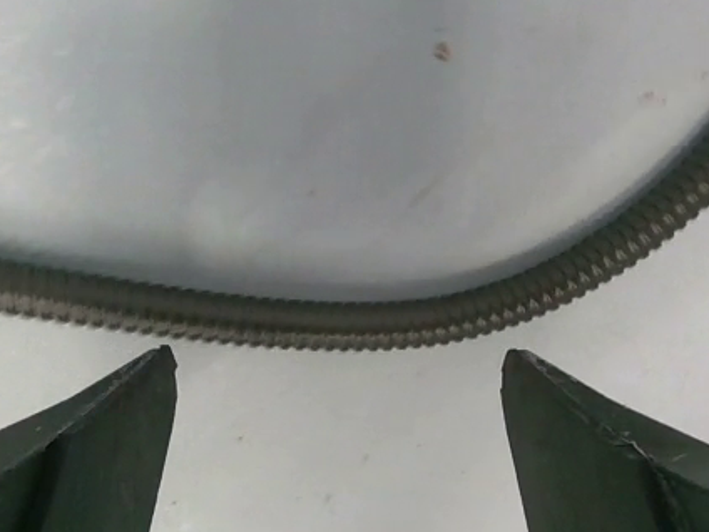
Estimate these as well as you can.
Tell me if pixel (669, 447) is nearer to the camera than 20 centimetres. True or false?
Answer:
true
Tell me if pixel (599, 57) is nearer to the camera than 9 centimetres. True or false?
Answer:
false
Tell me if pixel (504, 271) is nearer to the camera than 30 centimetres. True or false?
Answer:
true
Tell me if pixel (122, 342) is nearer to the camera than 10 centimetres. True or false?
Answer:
false
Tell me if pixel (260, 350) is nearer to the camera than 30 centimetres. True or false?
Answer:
true
